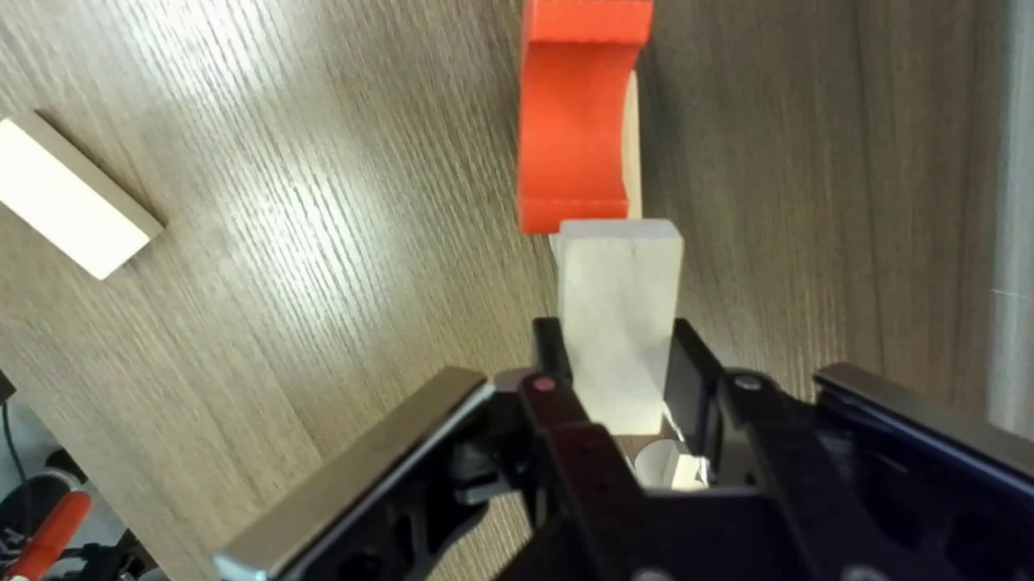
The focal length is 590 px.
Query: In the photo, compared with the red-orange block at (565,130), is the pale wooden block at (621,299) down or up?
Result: down
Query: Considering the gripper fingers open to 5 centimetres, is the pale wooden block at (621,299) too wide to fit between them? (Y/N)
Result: N
